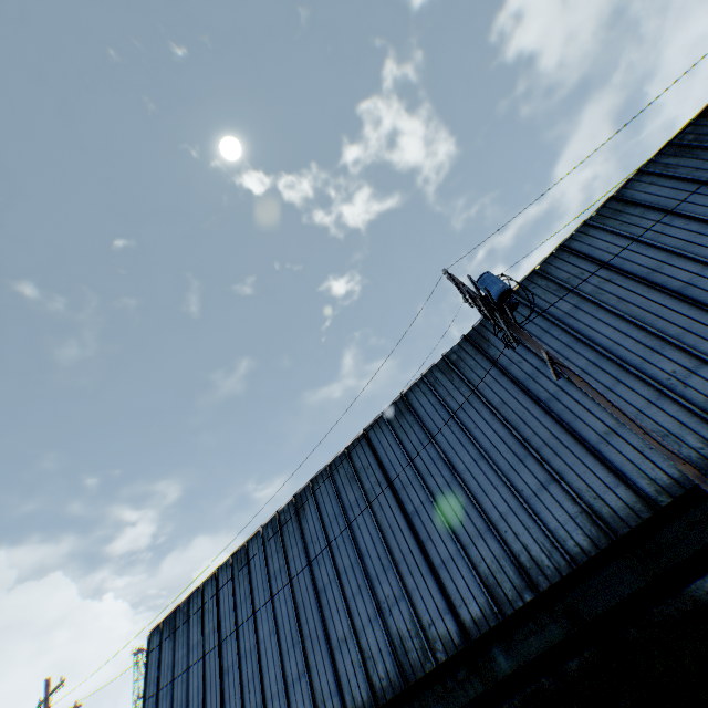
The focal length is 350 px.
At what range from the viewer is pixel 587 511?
11.1 meters

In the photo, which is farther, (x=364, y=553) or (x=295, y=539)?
(x=295, y=539)

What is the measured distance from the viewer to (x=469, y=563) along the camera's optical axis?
12641mm

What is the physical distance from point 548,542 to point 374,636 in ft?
25.2

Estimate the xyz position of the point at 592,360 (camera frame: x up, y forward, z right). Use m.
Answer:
(-0.23, 13.16, 8.86)

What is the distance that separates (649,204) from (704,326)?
19.5 feet

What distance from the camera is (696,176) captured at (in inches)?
540

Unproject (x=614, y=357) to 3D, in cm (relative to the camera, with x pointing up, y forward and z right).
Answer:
(-14, 1260, 927)

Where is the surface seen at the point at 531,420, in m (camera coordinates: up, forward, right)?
(-2.57, 13.59, 6.81)

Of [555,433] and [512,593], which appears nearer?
[512,593]

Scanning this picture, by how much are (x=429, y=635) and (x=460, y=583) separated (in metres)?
2.10

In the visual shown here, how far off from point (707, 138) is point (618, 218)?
411cm

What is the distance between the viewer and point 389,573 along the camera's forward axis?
14500mm

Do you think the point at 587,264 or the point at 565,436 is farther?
the point at 587,264

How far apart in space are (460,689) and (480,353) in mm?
12193

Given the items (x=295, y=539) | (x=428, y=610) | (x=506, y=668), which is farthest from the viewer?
(x=295, y=539)

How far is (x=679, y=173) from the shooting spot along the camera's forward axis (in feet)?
46.6

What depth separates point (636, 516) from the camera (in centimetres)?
1044

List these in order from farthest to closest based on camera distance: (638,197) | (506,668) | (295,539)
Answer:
(295,539) → (638,197) → (506,668)

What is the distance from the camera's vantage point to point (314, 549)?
17.5 metres

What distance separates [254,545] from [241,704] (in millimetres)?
6527

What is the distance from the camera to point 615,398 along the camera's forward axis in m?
12.1

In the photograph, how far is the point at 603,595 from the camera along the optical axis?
33.6 feet
